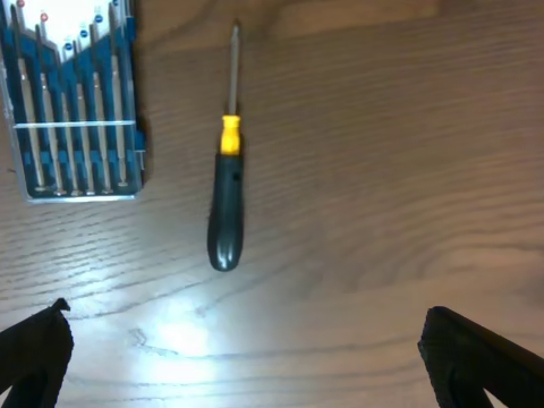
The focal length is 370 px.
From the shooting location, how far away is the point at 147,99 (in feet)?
0.706

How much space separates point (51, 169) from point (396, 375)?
0.297 meters

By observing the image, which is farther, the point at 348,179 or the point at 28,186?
the point at 348,179

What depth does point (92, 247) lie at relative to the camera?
0.235 m

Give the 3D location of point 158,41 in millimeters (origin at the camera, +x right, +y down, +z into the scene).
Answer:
(-66, -94, 207)

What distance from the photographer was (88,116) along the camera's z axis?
0.673ft

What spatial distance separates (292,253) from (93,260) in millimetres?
136

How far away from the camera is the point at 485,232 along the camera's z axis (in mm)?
280

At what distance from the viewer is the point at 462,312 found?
29.7 cm

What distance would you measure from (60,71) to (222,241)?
135 mm

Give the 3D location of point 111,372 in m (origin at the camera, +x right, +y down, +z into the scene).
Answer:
(-0.120, 0.125, 0.264)

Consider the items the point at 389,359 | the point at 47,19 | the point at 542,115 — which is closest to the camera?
the point at 47,19

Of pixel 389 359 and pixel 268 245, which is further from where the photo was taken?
pixel 389 359

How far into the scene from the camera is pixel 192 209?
239 mm

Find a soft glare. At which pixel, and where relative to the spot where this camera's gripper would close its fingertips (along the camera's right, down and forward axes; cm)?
(172,334), offset (-6.5, 6.1, 16.8)

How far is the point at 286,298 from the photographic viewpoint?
0.884 ft

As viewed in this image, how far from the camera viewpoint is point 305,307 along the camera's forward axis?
10.79 inches

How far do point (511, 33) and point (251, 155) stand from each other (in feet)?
0.590
